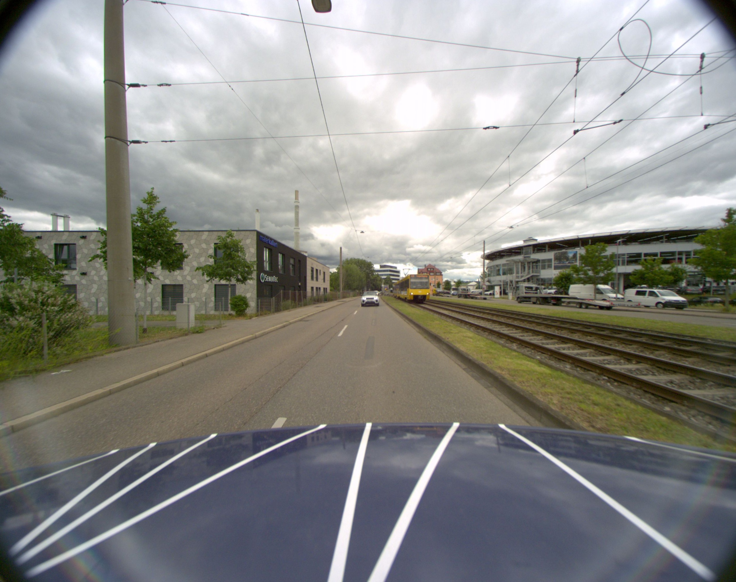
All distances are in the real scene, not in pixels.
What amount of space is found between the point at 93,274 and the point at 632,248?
264 ft

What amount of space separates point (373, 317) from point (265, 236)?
16178 mm

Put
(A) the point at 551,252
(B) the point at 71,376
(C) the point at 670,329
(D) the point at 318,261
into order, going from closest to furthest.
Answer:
1. (B) the point at 71,376
2. (C) the point at 670,329
3. (D) the point at 318,261
4. (A) the point at 551,252

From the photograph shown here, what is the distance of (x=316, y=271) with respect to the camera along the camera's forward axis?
4730 cm

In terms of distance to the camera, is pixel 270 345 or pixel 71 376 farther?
pixel 270 345

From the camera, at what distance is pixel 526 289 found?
112ft

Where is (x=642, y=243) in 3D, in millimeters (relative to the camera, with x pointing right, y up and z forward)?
(51709, 9602, 48935)

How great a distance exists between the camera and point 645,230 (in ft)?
167

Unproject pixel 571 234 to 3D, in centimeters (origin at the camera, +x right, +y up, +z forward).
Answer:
(4224, 1239, 5405)

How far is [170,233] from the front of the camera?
1030 centimetres

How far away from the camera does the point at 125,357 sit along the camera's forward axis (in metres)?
6.52

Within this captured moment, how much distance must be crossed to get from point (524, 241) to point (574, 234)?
32.0 ft

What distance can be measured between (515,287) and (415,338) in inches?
2400

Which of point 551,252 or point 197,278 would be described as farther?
point 551,252

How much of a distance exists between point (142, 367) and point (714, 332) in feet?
50.9

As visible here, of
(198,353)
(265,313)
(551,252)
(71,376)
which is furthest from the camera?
(551,252)

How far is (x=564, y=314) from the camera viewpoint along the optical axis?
13.8 m

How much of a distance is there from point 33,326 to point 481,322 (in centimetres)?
1435

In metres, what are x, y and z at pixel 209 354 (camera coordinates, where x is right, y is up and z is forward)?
(-4.30, -1.62, 6.95)

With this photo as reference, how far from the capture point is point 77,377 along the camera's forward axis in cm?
505

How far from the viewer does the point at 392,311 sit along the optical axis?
62.0ft

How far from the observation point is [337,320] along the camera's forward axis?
1530 centimetres
